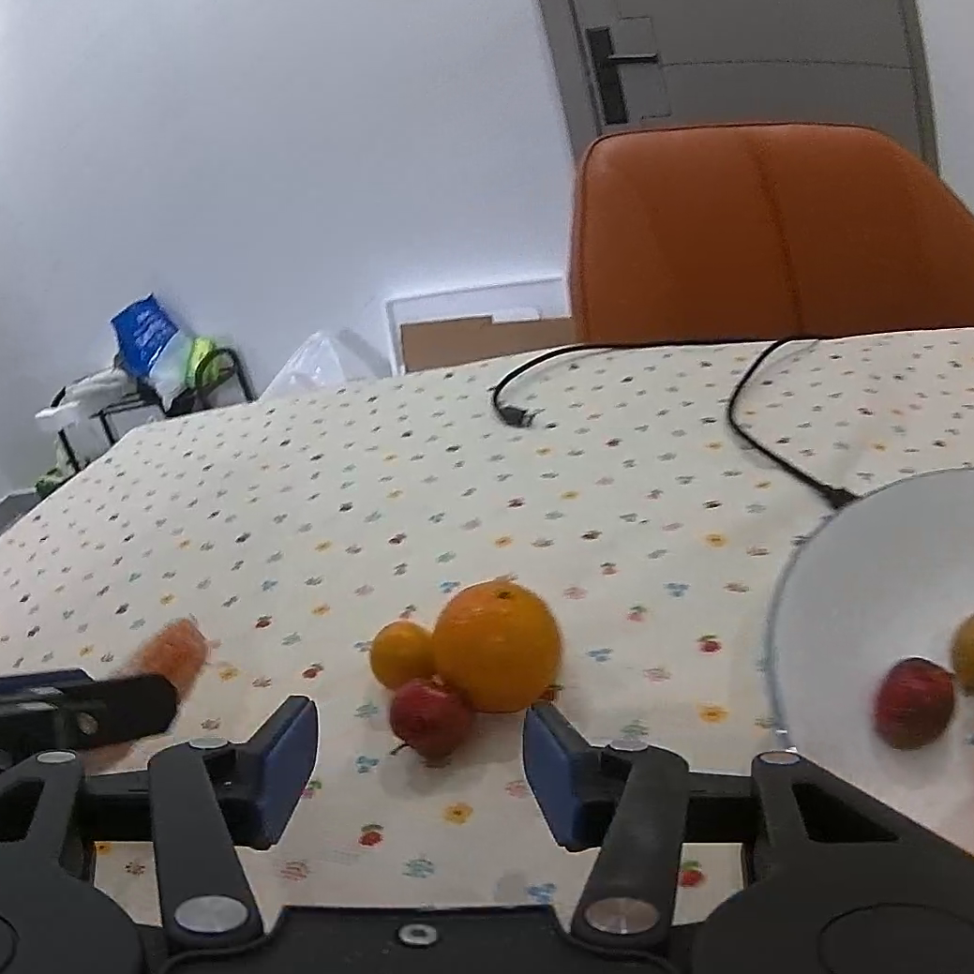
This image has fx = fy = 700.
**Question:** Which side of the small red fruit located at [916, 695] is the midpoint between the orange located at [494, 631] and the small red fruit located at [916, 695], left or right?
**Answer:** Left

**Question:** Which side of the photo is the small red fruit located at [916, 695] on, right or left?
**Answer:** Right

**Question:** In a horizontally flipped print of this photo, which half, right or left, should you tell a friend to check for the part of the plate located at [879, 589]?
**Answer:** Left

